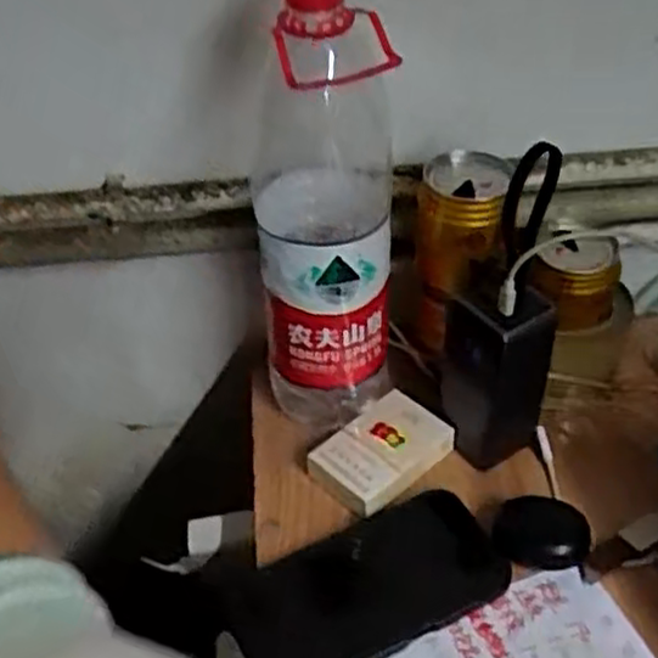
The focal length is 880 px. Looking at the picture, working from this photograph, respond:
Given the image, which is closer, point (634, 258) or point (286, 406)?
point (286, 406)

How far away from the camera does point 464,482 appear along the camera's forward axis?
1.980 feet

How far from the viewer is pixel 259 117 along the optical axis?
595 mm

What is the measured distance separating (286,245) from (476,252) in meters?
0.125

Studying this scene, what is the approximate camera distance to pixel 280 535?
0.571m

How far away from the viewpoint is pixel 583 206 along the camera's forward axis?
65.1cm

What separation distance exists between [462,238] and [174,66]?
0.243 metres

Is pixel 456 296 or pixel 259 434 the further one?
pixel 259 434

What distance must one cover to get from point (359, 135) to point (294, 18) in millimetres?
114

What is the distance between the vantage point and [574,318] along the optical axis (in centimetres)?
63.7

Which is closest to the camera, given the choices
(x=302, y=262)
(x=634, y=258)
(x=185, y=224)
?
(x=302, y=262)

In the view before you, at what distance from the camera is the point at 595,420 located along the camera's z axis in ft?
2.162

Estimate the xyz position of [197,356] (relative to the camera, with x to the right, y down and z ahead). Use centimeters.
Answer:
(-11.2, 2.4, 75.0)

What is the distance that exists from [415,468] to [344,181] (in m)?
0.198

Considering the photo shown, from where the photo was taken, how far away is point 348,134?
22.31 inches

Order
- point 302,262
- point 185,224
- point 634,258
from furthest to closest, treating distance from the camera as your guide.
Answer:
point 634,258 > point 185,224 > point 302,262

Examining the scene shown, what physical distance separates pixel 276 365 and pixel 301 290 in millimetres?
82

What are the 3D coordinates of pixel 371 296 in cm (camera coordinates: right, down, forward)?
(2.8, -2.1, 56.7)

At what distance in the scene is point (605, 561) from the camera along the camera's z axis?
0.562 m

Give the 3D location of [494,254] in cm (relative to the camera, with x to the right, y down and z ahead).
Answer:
(10.9, -4.9, 57.4)

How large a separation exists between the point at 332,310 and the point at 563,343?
0.607 ft

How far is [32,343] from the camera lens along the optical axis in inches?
27.37

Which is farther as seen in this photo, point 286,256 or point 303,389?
point 303,389
